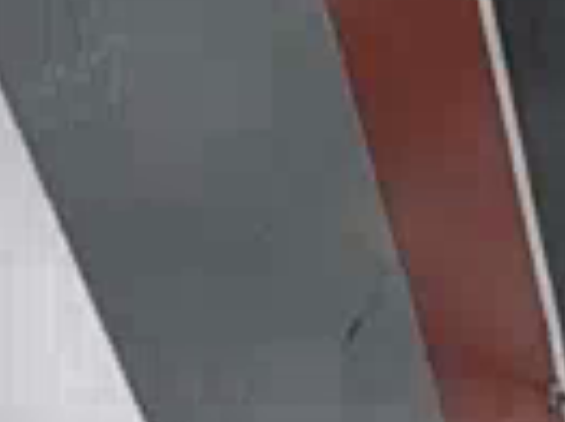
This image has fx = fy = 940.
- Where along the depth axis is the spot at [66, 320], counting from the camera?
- About 52 cm.
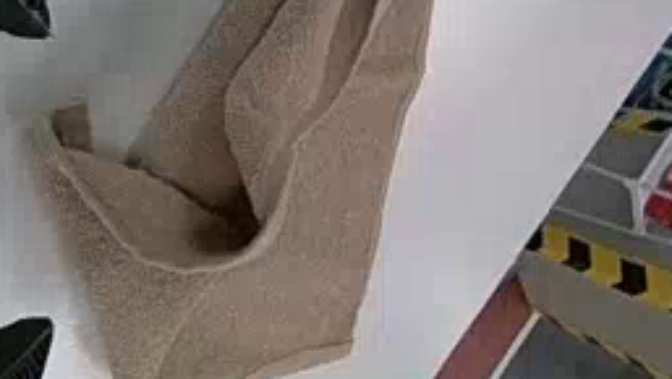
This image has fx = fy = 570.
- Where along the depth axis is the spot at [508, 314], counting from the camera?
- About 284 cm.
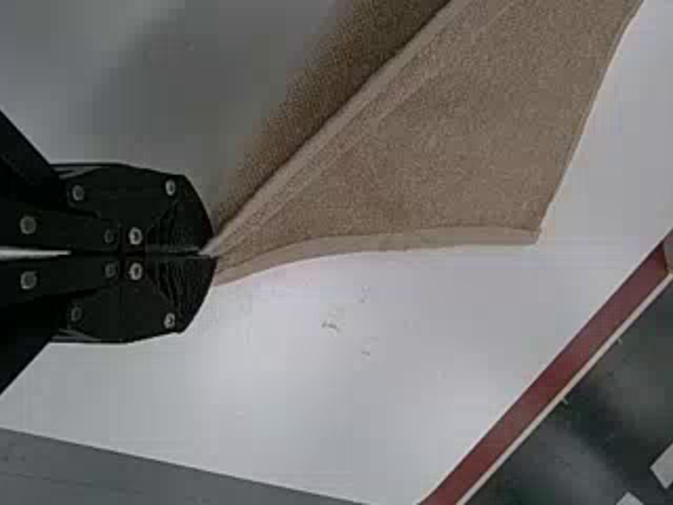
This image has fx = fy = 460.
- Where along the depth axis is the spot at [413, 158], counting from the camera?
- About 28 cm.
